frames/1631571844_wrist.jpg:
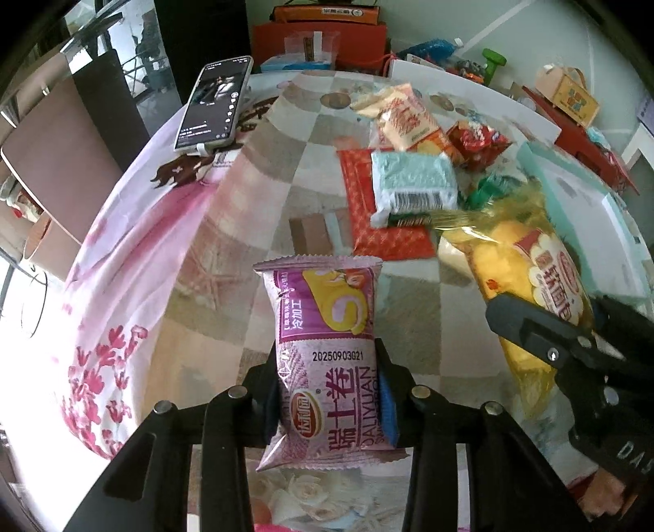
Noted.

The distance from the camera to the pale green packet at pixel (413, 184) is 15 cm.
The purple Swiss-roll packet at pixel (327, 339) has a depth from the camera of 9 cm.
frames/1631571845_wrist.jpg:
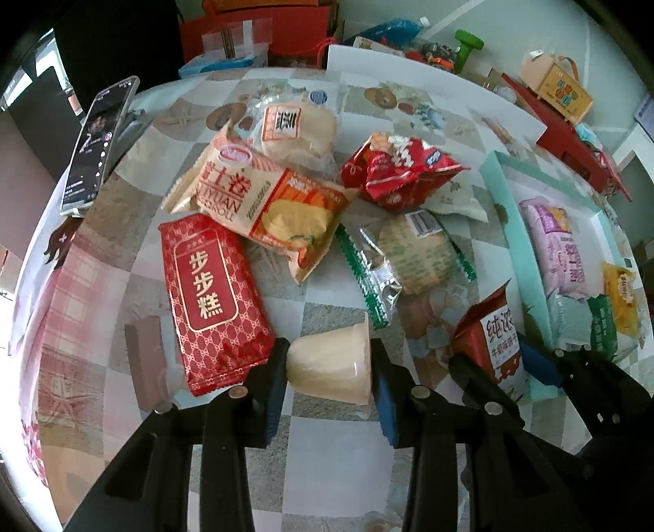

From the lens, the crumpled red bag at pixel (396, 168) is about 13 cm away.
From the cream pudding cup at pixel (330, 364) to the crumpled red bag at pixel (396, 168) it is 11 cm.
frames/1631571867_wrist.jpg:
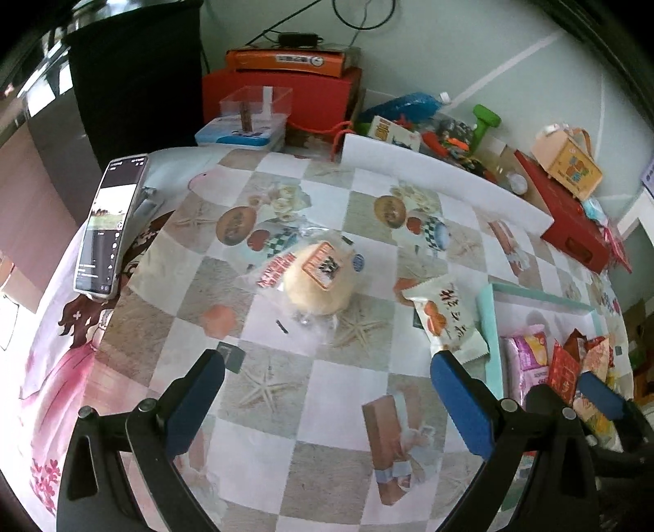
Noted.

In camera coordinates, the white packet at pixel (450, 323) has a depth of 20 cm.
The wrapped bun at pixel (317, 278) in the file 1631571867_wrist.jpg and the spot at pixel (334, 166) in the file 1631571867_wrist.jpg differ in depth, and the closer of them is the wrapped bun at pixel (317, 278) in the file 1631571867_wrist.jpg.
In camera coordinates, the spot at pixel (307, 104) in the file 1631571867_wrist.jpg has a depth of 37 cm.
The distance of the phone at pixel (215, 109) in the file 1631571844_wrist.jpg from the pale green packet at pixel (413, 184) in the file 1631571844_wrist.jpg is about 24 cm.
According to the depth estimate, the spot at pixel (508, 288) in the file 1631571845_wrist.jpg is 16 cm from the camera.
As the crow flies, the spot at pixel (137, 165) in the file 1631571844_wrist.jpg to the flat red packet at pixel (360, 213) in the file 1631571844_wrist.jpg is 27 cm.
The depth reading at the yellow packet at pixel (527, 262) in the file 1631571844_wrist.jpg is 8 cm.
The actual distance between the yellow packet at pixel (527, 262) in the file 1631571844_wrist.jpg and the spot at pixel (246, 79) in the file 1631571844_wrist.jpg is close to 33 cm.
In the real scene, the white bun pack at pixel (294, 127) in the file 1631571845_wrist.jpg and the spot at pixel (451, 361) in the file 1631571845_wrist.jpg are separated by 17 cm, point to point.
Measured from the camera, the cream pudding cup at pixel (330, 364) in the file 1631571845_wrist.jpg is 10 cm away.
